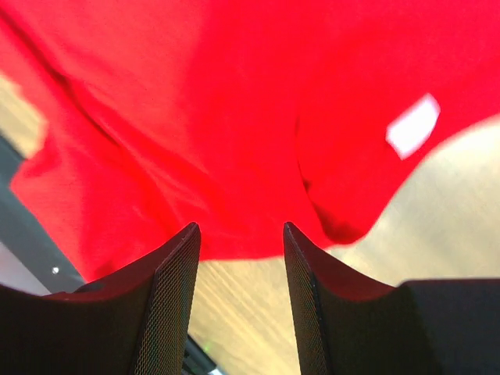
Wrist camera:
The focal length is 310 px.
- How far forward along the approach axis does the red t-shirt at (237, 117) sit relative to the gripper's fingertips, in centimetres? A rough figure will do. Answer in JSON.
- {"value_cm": 9}
